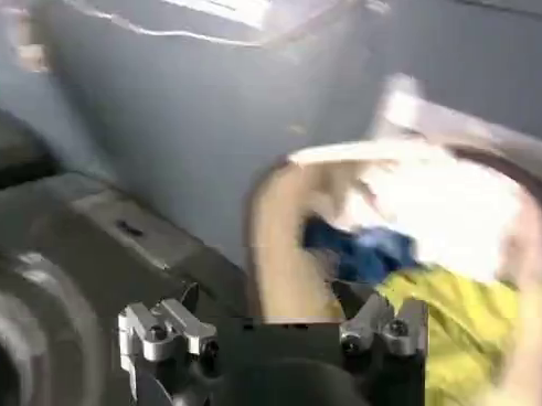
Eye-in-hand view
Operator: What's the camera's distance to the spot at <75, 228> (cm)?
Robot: About 64.4 cm.
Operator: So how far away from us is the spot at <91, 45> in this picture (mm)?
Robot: About 730 mm.
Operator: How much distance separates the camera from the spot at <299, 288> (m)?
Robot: About 0.502 m.
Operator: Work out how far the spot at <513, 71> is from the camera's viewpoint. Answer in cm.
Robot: About 42.7 cm.
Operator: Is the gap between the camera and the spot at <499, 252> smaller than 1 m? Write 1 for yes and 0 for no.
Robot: 1
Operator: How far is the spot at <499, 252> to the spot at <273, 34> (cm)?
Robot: About 41.6 cm.
